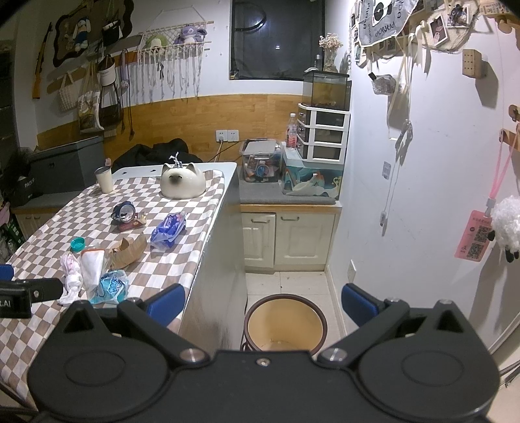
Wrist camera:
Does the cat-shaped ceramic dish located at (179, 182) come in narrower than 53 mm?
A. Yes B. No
B. No

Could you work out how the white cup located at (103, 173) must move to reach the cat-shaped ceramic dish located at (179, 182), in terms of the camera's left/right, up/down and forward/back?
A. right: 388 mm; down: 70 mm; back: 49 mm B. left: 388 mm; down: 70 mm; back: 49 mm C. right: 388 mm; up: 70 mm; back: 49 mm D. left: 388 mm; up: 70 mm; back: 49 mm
A. right: 388 mm; down: 70 mm; back: 49 mm

